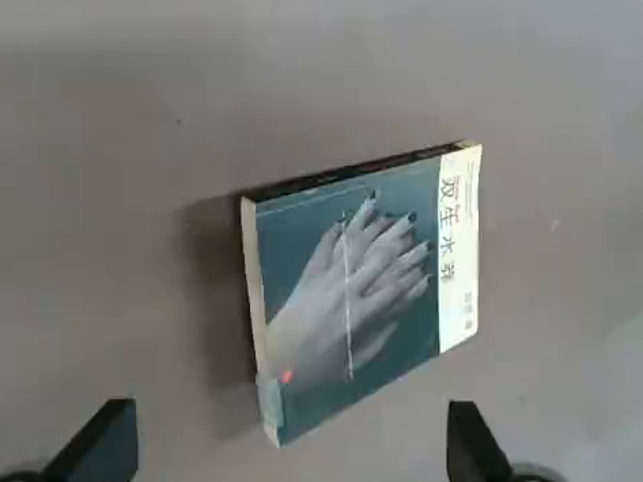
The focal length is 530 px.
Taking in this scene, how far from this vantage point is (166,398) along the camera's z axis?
12.57 inches

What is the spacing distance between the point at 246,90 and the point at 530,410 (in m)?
0.48

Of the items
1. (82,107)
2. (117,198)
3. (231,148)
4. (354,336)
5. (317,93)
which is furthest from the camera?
(354,336)

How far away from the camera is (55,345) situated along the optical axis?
0.27 m

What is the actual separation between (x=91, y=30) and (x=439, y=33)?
0.763 ft

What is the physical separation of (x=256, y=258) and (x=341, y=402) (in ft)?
0.44

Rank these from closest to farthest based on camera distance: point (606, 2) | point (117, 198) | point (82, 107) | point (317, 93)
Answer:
point (82, 107), point (117, 198), point (317, 93), point (606, 2)

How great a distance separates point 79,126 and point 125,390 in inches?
5.88

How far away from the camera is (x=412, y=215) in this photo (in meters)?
0.37

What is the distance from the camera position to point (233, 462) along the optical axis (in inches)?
14.21

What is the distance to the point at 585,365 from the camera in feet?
2.06

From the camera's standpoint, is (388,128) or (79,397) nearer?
(79,397)

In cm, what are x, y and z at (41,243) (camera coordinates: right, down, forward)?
(-13.7, 0.1, 25.7)

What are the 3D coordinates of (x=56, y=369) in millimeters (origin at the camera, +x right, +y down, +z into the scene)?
(-140, 68, 277)

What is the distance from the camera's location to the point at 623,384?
70.8cm

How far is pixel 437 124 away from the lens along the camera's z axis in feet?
1.28

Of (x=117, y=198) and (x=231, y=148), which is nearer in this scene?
(x=117, y=198)

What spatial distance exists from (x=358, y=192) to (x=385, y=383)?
0.15m

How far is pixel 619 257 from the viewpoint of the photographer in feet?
2.00

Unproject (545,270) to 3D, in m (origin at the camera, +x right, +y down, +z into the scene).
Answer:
(0.223, 0.030, 0.524)

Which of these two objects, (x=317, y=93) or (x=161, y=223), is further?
(x=317, y=93)

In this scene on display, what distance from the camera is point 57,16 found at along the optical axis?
0.779 feet

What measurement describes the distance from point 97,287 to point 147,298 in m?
0.03
